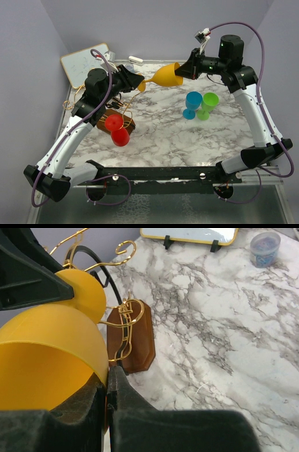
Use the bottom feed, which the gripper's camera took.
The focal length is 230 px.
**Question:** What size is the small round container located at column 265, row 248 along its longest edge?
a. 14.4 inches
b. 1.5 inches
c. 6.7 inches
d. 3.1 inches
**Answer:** d.

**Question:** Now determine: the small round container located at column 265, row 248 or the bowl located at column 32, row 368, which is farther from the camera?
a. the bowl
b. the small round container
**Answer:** b.

